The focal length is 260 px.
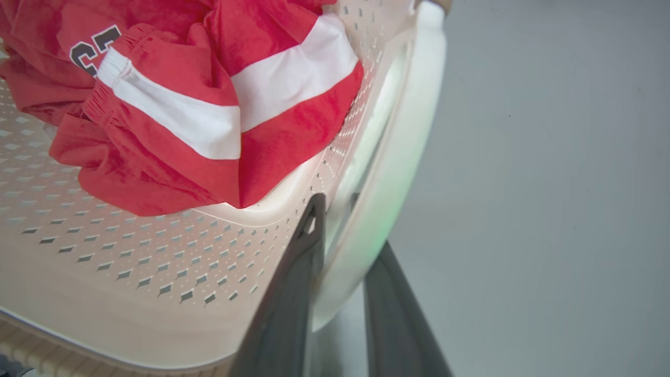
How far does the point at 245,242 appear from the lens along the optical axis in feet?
0.75

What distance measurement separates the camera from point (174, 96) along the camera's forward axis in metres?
0.17

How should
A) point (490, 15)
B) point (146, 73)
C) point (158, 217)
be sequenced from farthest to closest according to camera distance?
1. point (490, 15)
2. point (158, 217)
3. point (146, 73)

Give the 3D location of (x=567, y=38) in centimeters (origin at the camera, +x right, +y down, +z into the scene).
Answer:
(35.3, -21.9, 36.8)

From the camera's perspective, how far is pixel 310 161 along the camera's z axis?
0.808 ft

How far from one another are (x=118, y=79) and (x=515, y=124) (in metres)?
0.47

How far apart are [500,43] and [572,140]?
0.615ft

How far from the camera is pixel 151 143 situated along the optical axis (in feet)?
0.61

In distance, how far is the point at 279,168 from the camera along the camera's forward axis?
23.6cm

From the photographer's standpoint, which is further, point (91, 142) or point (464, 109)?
point (464, 109)

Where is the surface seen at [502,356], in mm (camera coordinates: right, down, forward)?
(193, 196, 282)

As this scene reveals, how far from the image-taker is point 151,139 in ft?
0.61

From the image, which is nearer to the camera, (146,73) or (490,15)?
(146,73)

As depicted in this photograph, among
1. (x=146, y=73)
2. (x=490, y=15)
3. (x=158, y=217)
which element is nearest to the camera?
(x=146, y=73)

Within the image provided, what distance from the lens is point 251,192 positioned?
23.7 cm

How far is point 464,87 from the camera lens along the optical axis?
37.2 centimetres

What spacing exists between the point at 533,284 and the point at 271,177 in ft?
1.04

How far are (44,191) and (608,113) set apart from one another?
69.6cm

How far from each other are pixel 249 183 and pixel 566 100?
47.1cm

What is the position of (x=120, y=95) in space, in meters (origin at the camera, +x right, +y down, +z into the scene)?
(-0.143, -0.060, 0.169)

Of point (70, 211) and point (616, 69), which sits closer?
point (70, 211)

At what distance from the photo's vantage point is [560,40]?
368 millimetres

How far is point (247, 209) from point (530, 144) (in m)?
0.41
